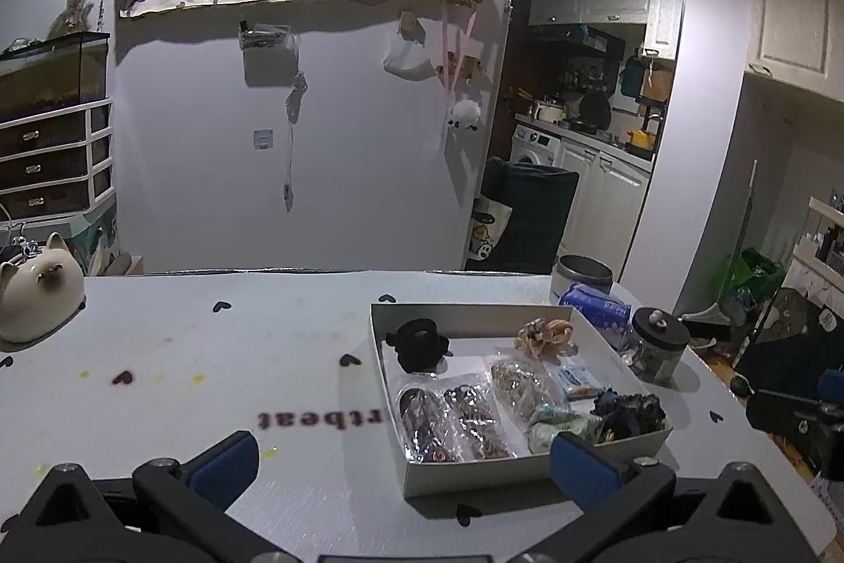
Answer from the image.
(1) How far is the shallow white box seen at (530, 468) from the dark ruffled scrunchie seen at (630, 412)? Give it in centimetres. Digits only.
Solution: 14.8
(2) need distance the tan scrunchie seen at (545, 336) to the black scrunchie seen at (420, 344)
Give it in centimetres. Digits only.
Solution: 17.8
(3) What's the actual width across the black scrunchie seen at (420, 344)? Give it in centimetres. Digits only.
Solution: 6.4
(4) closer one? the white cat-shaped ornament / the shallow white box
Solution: shallow white box
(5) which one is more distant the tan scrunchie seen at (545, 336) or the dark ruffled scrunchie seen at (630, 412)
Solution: tan scrunchie
